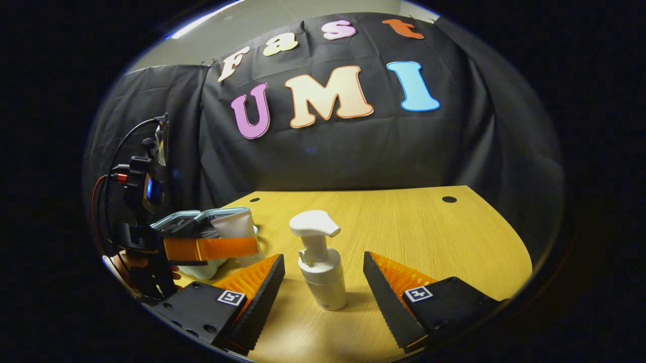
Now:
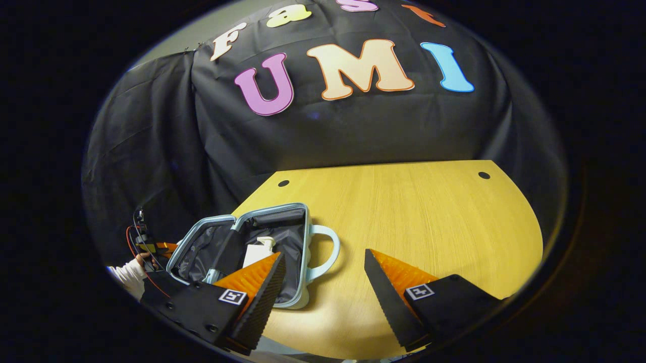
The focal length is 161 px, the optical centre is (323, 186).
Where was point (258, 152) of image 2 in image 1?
[240, 170]
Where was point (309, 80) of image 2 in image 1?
[284, 109]
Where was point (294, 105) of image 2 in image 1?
[271, 131]
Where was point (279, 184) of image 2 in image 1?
[251, 200]
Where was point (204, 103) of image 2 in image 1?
[207, 120]
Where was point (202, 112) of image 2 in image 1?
[204, 129]
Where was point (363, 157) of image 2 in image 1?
[325, 181]
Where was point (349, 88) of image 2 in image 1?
[313, 117]
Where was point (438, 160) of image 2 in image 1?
[403, 185]
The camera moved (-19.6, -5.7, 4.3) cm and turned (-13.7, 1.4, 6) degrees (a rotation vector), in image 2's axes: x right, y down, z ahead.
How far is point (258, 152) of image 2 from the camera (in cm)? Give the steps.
Match in image 1: (240, 170)
Lens distortion: too large to triangulate
Depth by eye ≈ 76.7 cm
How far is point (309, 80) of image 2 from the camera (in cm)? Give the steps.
Match in image 1: (284, 109)
Lens distortion: too large to triangulate
Depth by eye ≈ 51.0 cm
